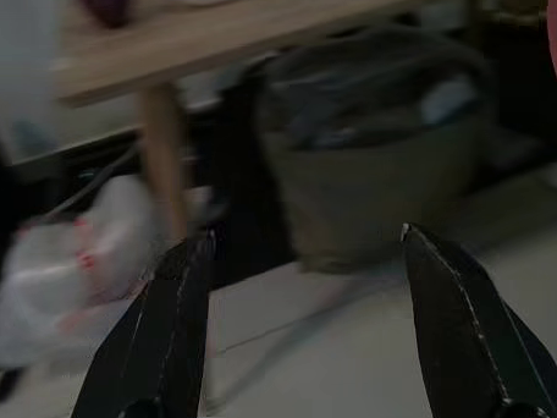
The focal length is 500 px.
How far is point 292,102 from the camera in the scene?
1.017m

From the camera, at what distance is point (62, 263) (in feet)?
3.486

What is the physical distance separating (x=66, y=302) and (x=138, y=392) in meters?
1.094

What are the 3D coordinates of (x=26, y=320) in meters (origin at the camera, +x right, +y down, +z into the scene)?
(-0.526, 0.232, 1.039)

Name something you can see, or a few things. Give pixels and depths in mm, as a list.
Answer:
- dark basket (381, 158): 934 mm

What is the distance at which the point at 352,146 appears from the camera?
3.104ft

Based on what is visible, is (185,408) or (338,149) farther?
(338,149)

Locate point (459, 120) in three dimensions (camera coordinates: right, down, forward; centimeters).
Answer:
(33.8, -16.6, 92.7)

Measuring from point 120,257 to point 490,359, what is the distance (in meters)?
1.081

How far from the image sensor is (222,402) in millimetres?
951

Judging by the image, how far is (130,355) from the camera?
0.074 m

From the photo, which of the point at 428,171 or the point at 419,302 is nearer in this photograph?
the point at 419,302

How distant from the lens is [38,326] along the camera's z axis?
3.415 ft

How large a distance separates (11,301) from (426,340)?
1.124 meters

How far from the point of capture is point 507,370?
7.1cm

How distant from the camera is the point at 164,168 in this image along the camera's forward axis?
29.67 inches

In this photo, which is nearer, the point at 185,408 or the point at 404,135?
the point at 185,408

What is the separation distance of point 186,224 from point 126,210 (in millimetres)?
386
